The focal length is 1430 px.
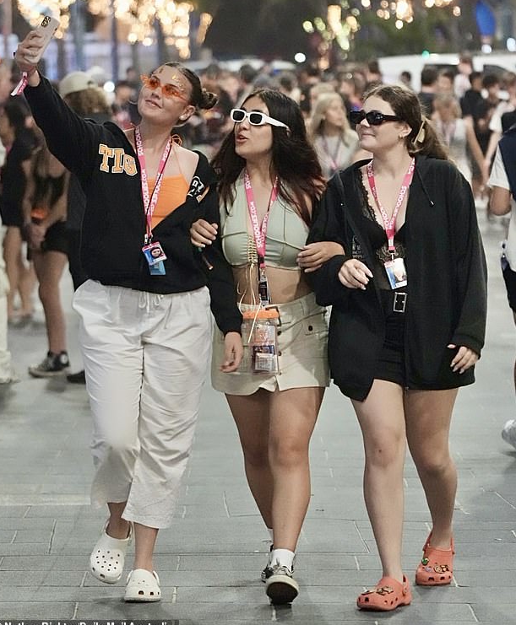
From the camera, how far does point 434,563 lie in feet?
18.3

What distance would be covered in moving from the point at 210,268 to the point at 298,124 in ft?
2.24

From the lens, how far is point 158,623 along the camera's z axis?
5002 mm

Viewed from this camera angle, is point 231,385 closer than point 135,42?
Yes

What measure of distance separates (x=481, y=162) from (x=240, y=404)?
15.3 m

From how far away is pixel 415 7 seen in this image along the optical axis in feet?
202

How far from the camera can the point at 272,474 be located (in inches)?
218

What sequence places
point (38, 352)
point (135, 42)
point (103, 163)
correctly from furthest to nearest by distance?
point (135, 42) > point (38, 352) > point (103, 163)

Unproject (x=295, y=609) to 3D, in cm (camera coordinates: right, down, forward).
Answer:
(14, 109, 524)

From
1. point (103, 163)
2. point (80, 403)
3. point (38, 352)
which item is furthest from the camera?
point (38, 352)

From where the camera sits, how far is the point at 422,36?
59163 millimetres

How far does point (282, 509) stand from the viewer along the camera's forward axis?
17.7 ft

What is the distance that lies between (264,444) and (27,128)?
7630 mm

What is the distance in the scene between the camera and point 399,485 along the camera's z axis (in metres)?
5.33

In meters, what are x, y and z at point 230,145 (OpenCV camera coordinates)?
(-0.11, -0.66, 5.69)

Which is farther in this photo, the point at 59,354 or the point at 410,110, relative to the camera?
the point at 59,354

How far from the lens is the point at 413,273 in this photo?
531cm

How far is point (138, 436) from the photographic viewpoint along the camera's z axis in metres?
5.34

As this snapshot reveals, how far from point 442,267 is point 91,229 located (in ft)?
4.30

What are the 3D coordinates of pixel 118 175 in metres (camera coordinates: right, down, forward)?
(-0.52, -0.51, 5.30)

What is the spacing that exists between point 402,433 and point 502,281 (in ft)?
33.3

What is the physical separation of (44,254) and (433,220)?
575 centimetres
